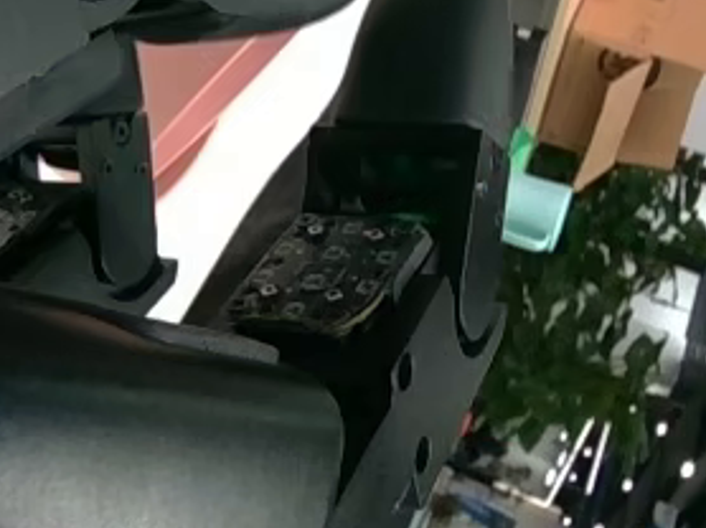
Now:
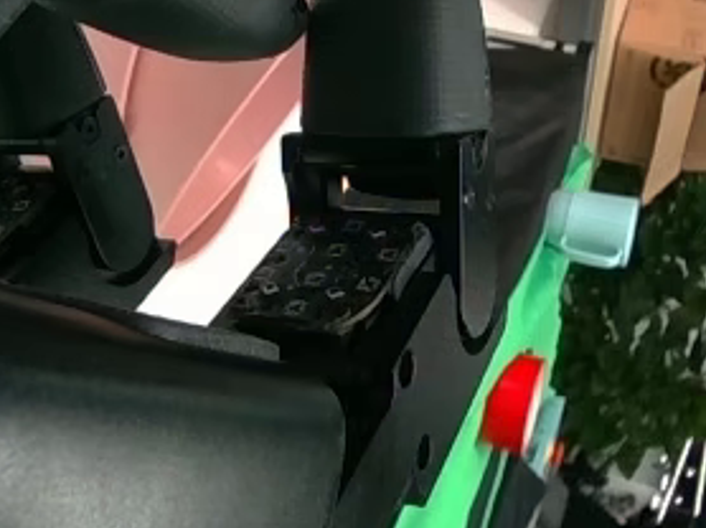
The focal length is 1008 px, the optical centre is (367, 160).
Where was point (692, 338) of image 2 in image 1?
[605, 324]
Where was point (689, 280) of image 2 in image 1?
[610, 268]
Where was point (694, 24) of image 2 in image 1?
[646, 21]
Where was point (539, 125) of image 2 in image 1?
hidden
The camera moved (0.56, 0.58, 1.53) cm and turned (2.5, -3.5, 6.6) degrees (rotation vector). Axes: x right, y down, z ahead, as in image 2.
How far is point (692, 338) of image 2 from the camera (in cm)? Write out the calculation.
In image 1: (605, 324)
Lens distortion: small
Corrected for the turn = (605, 324) rotated by (-2.5, 3.5, -6.6) degrees = (693, 340)
Shift in y = 340 - 338 = 2 px, too small to triangulate
Depth: about 342.3 cm
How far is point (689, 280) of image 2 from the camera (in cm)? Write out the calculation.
In image 1: (610, 268)
Lens distortion: small
Corrected for the turn = (610, 268) rotated by (-2.5, 3.5, -6.6) degrees = (691, 282)
Shift in x = 691 - 689 = 2 px, too small to triangulate
Depth: about 340.0 cm
